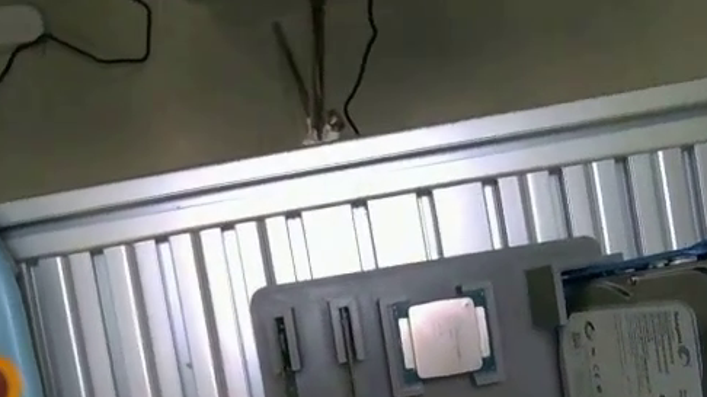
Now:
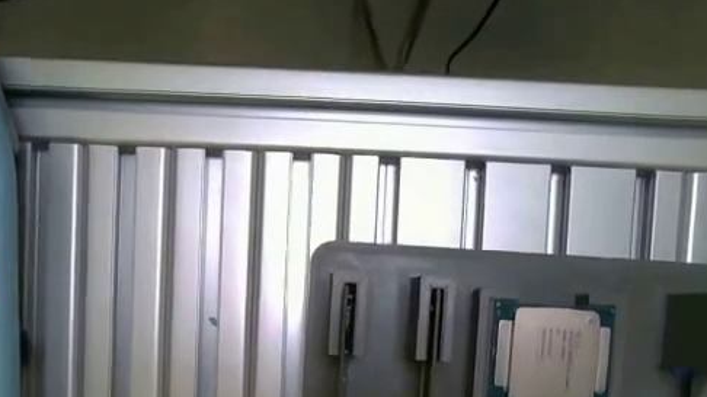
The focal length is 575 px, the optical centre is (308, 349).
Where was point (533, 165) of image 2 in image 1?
[401, 195]
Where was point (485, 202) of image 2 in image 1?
[373, 230]
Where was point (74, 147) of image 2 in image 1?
[57, 259]
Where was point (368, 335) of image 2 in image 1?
[305, 351]
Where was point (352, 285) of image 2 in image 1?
[280, 318]
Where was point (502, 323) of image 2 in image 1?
[401, 321]
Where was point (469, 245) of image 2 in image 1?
[368, 265]
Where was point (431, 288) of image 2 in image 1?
[338, 308]
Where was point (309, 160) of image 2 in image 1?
[233, 229]
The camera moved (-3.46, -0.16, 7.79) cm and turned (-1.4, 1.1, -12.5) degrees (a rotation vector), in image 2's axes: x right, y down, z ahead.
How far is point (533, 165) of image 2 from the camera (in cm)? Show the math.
Same point in image 1: (401, 195)
Lens distortion: small
Corrected for the turn = (401, 195) rotated by (1.4, -1.1, 12.5) degrees = (423, 203)
Disparity in x = 423 - 533 = -110 px
Pixels from centre = 423 - 308 = 115 px
Depth = (focal length * move right - pixels from centre * move ahead) / disparity = (575 * (-3.46) - 115 * 7.79) / (-110) = (-1989.5 - 895.85) / (-110) = -2885.35 / (-110) = 26.2 cm
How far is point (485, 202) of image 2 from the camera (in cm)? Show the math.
Same point in image 1: (373, 230)
Lens distortion: small
Corrected for the turn = (373, 230) rotated by (1.4, -1.1, 12.5) degrees = (388, 231)
Disparity in x = 388 - 485 = -97 px
Pixels from centre = 388 - 308 = 80 px
Depth = (focal length * move right - pixels from centre * move ahead) / disparity = (575 * (-3.46) - 80 * 7.79) / (-97) = (-1989.5 - 623.2) / (-97) = -2612.7 / (-97) = 26.9 cm
